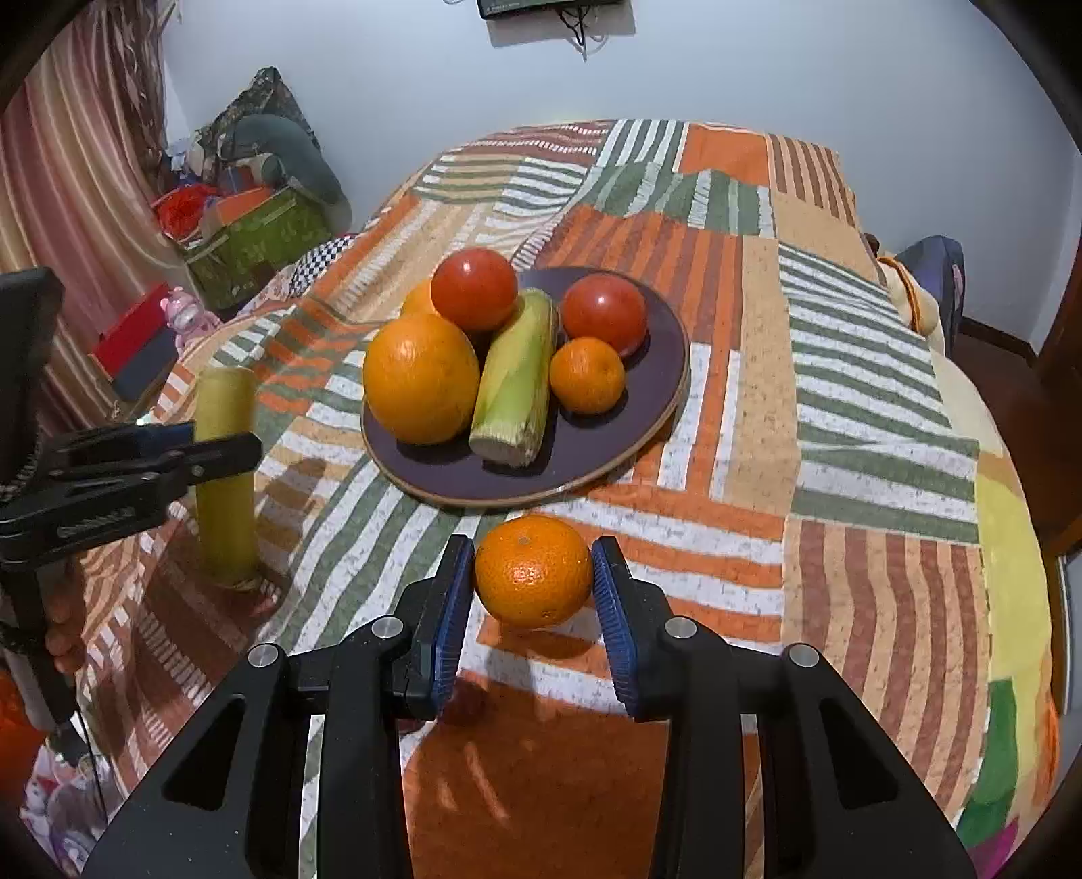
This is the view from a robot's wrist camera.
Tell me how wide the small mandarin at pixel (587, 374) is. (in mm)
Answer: I'd say 37 millimetres.
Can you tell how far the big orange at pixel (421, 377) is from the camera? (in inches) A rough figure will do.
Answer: The depth is 7 inches.
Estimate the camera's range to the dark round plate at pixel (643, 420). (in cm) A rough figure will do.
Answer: About 19 centimetres.
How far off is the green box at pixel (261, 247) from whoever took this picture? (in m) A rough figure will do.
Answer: It's roughly 1.11 metres from the lens.
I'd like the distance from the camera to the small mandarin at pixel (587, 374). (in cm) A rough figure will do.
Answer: It's roughly 19 centimetres from the lens.
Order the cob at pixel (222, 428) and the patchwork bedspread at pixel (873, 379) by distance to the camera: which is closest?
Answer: The cob is the nearer one.
